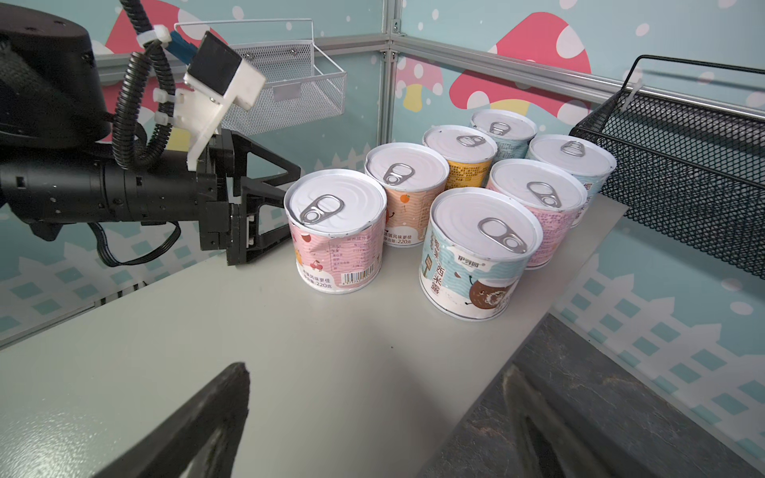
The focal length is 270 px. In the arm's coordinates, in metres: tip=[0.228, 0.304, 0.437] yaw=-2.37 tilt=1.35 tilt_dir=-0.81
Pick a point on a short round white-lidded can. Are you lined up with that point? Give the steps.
Short round white-lidded can: at (551, 193)
Going straight down, the gripper lands at: (366, 448)
Error right in the image ≈ 0.144 m
Error up in the image ≈ 0.141 m
Image right, in the arm's axes = (cos(yaw), sin(yaw)) = (cos(-2.37), sin(-2.37)) = (-0.717, -0.697)
Image up, in the arm's axes = (-sin(yaw), cos(yaw)) = (0.697, -0.717)
Move = error right × image right + error up × image up = 0.144 × (-0.717, -0.697) + 0.141 × (0.697, -0.717) = (-0.005, -0.201) m
Target = tip + move = (0.228, 0.304) + (-0.005, -0.201) = (0.223, 0.103) m
Distance to move = √((-0.005)² + (-0.201)²) = 0.201 m
Lined up (within 0.02 m)? 0.201 ≥ 0.02, so no
